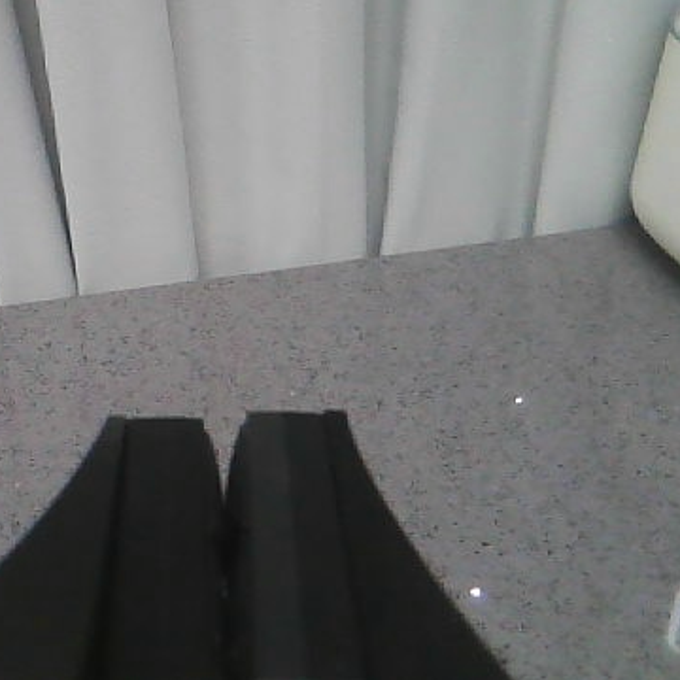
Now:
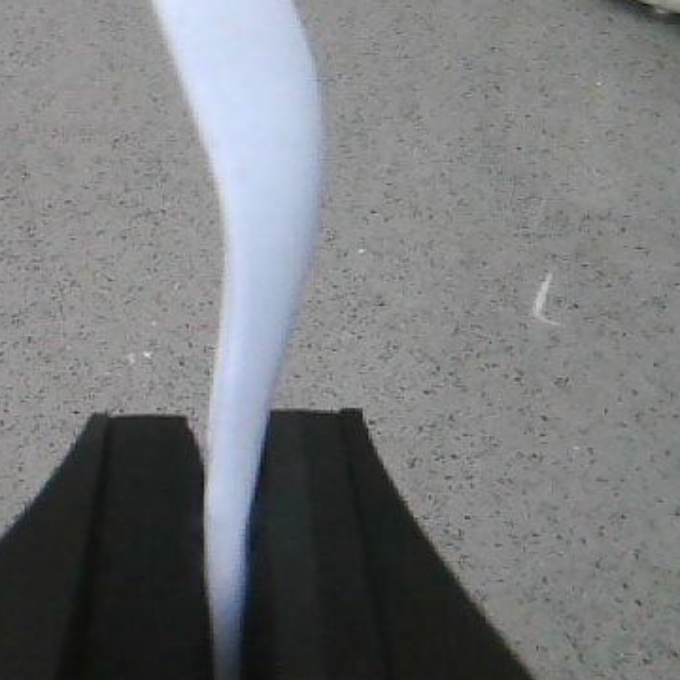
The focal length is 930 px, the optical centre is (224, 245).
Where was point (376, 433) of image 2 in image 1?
out of view
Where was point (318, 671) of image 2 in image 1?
on the gripper
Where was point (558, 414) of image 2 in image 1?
out of view
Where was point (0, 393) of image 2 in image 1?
out of view
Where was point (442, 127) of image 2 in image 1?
[551, 445]
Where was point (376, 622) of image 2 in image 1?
on the gripper
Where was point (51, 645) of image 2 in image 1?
on the gripper
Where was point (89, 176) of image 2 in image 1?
hidden
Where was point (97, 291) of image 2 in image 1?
hidden
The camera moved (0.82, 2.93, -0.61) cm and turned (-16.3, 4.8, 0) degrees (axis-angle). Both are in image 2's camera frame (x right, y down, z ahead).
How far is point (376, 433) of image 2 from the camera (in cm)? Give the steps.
Same point in image 1: out of view, so can't triangulate
Depth ≈ 42.7 cm
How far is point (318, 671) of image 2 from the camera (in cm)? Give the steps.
Same point in image 1: it moves with the camera, so can't triangulate
Depth ≈ 7.3 cm
